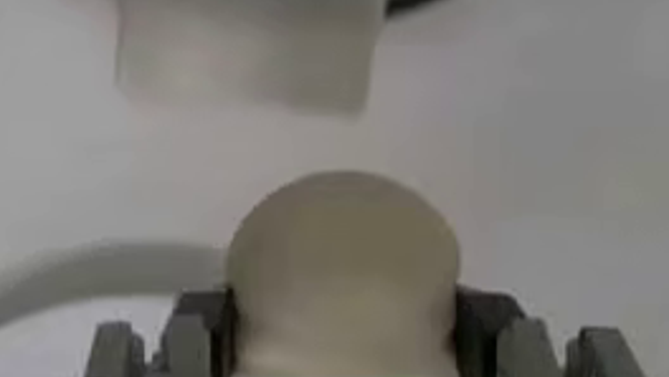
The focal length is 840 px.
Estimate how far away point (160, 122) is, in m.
0.447
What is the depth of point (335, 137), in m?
0.457
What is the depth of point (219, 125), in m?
0.451
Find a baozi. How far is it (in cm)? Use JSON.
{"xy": [340, 274], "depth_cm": 22.2}
